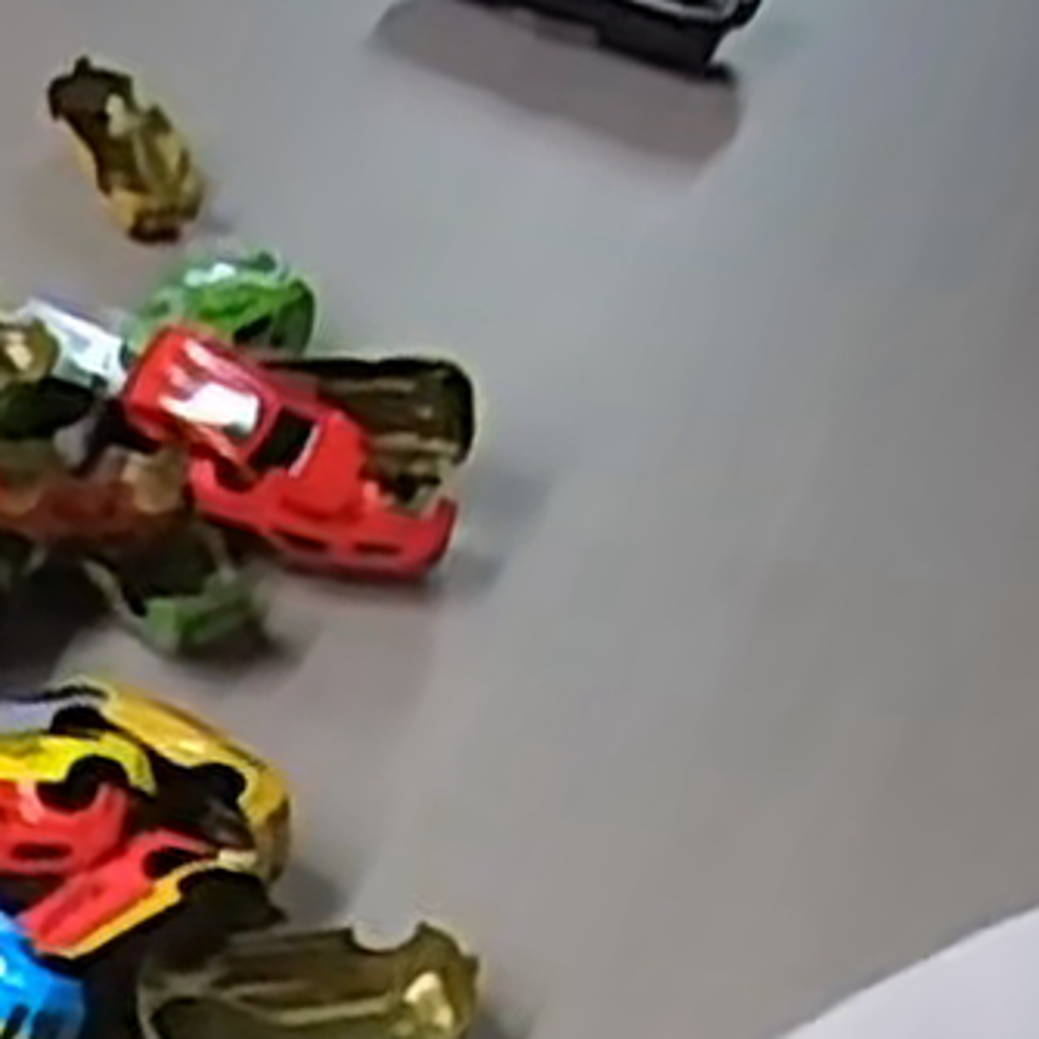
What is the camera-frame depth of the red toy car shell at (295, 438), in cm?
56.1
